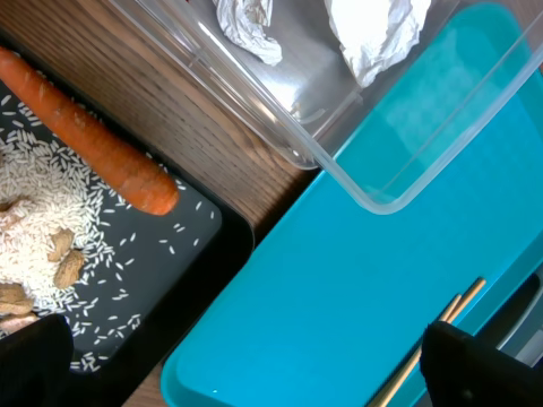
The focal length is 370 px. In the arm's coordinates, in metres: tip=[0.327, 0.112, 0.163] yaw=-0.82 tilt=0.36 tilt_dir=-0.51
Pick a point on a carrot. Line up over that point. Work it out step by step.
Carrot: pixel (127, 170)
Going straight down, the gripper lands at: (166, 183)
Offset right in the picture ~ -0.022 m
Offset up in the picture ~ 0.009 m
Picture right, in the arm's axes = (cos(yaw), sin(yaw)) = (cos(-0.82), sin(-0.82)) = (0.682, -0.731)
Picture up, in the arm's axes = (-sin(yaw), cos(yaw)) = (0.731, 0.682)
Move = offset right * picture right + offset up * picture up = -0.022 * (0.682, -0.731) + 0.009 * (0.731, 0.682) = (-0.008, 0.022) m
Goal = tip + move = (0.327, 0.112) + (-0.008, 0.022) = (0.319, 0.134) m
Length of the move = sqrt((-0.008)**2 + 0.022**2) = 0.023 m
Lined up to begin with (within 0.02 m)? 0.023 >= 0.02, so no
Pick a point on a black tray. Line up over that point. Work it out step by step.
Black tray: pixel (102, 388)
Going straight down, the gripper lands at: (166, 183)
Offset right in the picture ~ -0.055 m
Offset up in the picture ~ -0.157 m
Picture right, in the arm's axes = (cos(yaw), sin(yaw)) = (cos(-0.82), sin(-0.82)) = (0.682, -0.731)
Picture up, in the arm's axes = (-sin(yaw), cos(yaw)) = (0.731, 0.682)
Move = offset right * picture right + offset up * picture up = -0.055 * (0.682, -0.731) + (-0.157) * (0.731, 0.682) = (-0.152, -0.067) m
Goal = tip + move = (0.327, 0.112) + (-0.152, -0.067) = (0.175, 0.045) m
Length of the move = sqrt((-0.152)**2 + (-0.067)**2) = 0.166 m
Lined up to begin with (within 0.02 m)? 0.166 >= 0.02, so no
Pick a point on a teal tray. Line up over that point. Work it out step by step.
Teal tray: pixel (303, 338)
Going straight down, the gripper lands at: (166, 183)
Offset right in the picture ~ 0.120 m
Offset up in the picture ~ -0.169 m
Picture right, in the arm's axes = (cos(yaw), sin(yaw)) = (cos(-0.82), sin(-0.82)) = (0.682, -0.731)
Picture up, in the arm's axes = (-sin(yaw), cos(yaw)) = (0.731, 0.682)
Move = offset right * picture right + offset up * picture up = 0.120 * (0.682, -0.731) + (-0.169) * (0.731, 0.682) = (-0.042, -0.203) m
Goal = tip + move = (0.327, 0.112) + (-0.042, -0.203) = (0.285, -0.091) m
Length of the move = sqrt((-0.042)**2 + (-0.203)**2) = 0.207 m
Lined up to begin with (within 0.02 m)? 0.207 >= 0.02, so no
